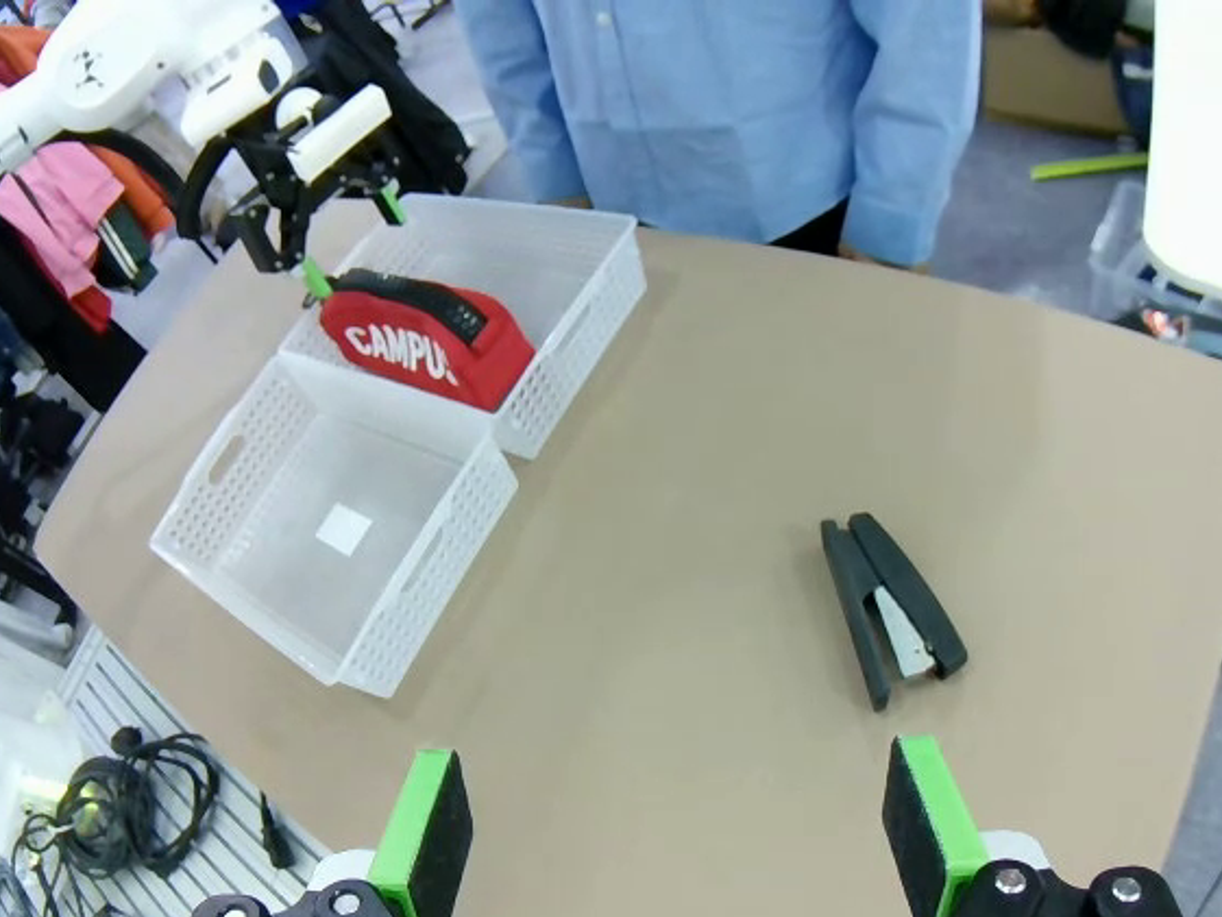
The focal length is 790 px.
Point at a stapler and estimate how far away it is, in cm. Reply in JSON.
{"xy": [878, 587], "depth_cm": 46.5}
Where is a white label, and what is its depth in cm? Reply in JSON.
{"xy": [343, 532], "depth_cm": 63.4}
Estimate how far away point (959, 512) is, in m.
0.498
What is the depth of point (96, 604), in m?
0.703
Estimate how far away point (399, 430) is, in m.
0.648
